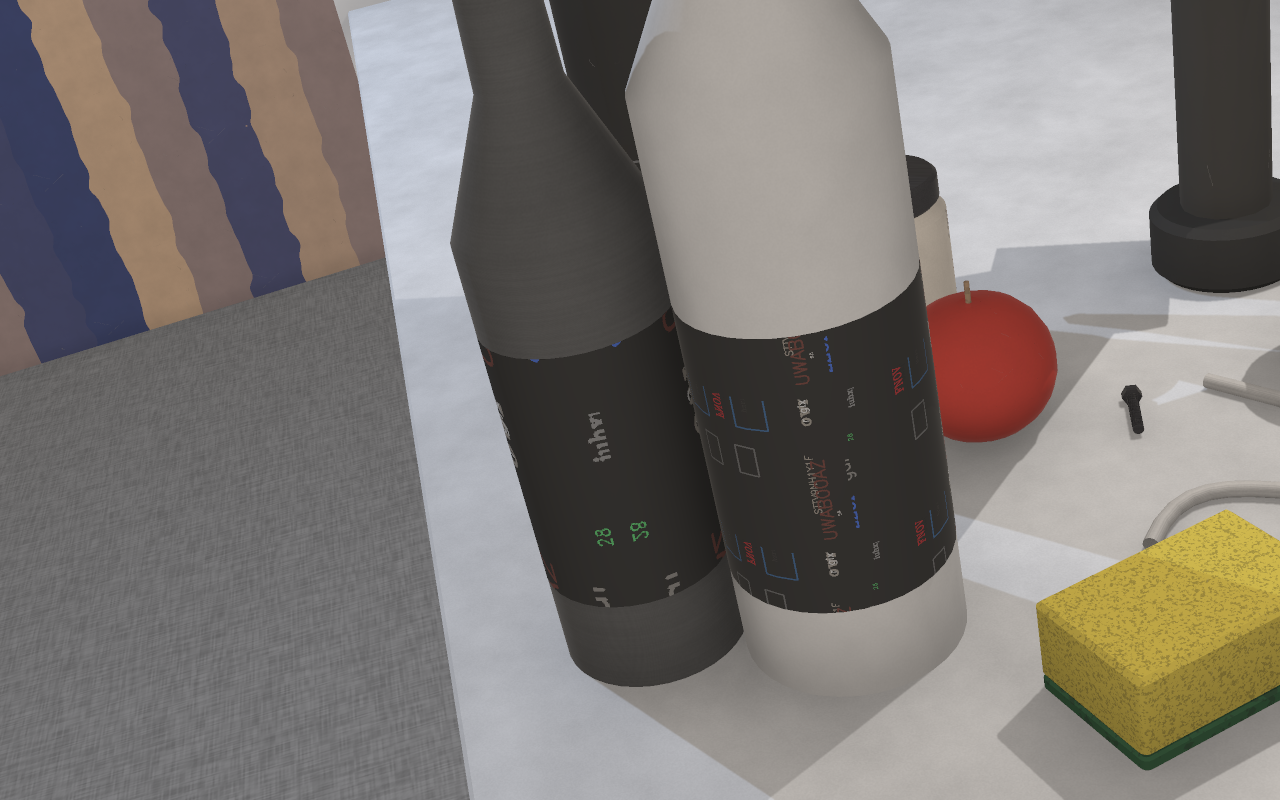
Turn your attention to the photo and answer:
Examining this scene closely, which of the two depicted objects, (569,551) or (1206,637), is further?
(569,551)

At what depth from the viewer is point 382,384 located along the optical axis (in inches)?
116.90

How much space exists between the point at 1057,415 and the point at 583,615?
25.4 cm

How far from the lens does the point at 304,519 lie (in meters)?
2.610

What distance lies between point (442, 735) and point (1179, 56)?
152.1 cm

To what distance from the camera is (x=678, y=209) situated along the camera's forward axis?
1.710 ft

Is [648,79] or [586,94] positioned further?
[586,94]

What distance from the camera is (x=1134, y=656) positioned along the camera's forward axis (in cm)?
53.2

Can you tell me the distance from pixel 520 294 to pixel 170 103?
2880mm

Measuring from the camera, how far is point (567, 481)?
23.16 inches

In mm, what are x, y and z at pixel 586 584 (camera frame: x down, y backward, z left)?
(70, -613, 20)

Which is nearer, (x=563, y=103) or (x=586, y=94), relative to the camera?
(x=563, y=103)

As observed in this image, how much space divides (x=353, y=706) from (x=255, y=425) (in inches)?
35.84

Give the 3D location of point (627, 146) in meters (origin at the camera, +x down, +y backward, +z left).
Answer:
(-0.112, -0.713, 0.006)

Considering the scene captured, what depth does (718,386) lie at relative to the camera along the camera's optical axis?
55.2 cm

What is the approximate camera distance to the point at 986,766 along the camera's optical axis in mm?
558

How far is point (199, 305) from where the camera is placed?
3424 mm
